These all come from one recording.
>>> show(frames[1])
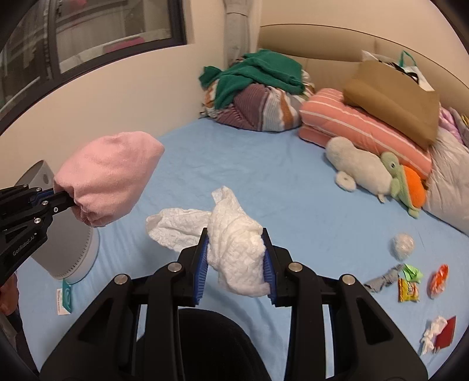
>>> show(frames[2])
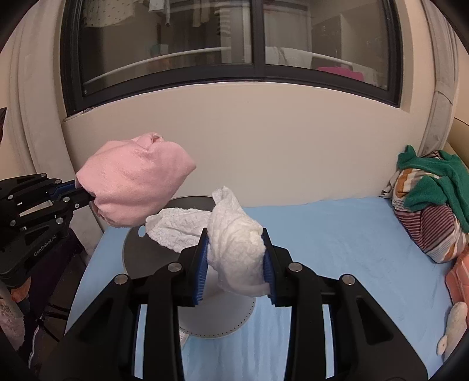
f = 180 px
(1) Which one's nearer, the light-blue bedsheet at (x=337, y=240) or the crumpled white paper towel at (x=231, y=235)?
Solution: Of the two, the light-blue bedsheet at (x=337, y=240) and the crumpled white paper towel at (x=231, y=235), the one nearest the camera is the crumpled white paper towel.
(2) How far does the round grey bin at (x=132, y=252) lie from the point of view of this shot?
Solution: From where the picture was taken, the round grey bin at (x=132, y=252) is about 27.1 cm away.
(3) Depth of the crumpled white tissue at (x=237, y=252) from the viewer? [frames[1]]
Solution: The range from the camera to the crumpled white tissue at (x=237, y=252) is 9.9 cm.
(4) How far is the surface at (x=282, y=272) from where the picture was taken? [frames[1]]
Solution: The distance from the camera to the surface at (x=282, y=272) is 7.3 cm.
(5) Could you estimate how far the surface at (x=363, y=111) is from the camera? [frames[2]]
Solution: The z-distance from the camera to the surface at (x=363, y=111) is 55.7 cm.
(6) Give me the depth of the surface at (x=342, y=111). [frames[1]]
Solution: Measured from the camera, the surface at (x=342, y=111) is 56.4 cm away.
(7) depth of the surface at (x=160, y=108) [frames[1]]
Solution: The depth of the surface at (x=160, y=108) is 85.4 cm.
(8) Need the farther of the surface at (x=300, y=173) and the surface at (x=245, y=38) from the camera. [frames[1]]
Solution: Of the surface at (x=300, y=173) and the surface at (x=245, y=38), the one with the larger depth is the surface at (x=245, y=38).
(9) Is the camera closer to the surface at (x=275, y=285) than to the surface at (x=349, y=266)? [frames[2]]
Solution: Yes
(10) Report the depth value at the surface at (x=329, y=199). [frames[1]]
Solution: The range from the camera to the surface at (x=329, y=199) is 48.6 cm.
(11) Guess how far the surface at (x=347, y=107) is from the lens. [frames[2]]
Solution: From the lens, the surface at (x=347, y=107) is about 55.5 cm away.
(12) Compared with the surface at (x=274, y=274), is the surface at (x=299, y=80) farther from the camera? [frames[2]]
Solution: Yes
